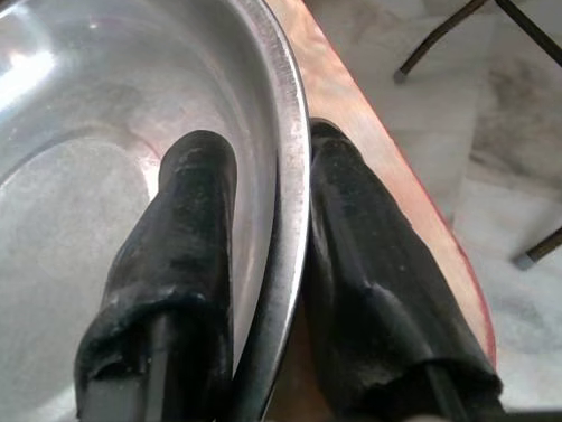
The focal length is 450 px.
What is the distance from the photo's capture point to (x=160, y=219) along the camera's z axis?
0.211 ft

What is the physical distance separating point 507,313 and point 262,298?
0.787m

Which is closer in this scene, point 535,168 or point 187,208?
point 187,208

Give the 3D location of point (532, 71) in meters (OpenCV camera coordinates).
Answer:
(0.498, -0.279, 0.909)

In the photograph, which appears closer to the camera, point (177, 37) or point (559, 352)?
point (177, 37)

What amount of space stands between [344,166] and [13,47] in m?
0.150

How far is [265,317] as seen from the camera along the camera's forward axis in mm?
66

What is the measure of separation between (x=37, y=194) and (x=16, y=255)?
0.92 inches

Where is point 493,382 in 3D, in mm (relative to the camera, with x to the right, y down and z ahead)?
(31, 25, 70)

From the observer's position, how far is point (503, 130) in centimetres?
88.4

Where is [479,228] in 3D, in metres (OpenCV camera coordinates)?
(0.353, 0.031, 0.829)

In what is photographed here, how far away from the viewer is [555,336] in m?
0.714

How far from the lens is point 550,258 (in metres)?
0.769

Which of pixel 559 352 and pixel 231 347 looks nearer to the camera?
pixel 231 347

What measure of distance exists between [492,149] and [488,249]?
200 millimetres

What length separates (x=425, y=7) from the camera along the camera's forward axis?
1065 millimetres

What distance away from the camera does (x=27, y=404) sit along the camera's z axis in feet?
0.391

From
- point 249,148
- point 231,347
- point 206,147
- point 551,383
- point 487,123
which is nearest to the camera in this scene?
point 231,347

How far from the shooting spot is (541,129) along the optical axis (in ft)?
2.833

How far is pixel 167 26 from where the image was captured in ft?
0.449

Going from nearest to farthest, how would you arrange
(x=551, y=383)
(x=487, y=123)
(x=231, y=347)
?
(x=231, y=347) → (x=551, y=383) → (x=487, y=123)

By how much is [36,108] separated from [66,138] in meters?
0.020

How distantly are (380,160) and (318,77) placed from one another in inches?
1.30
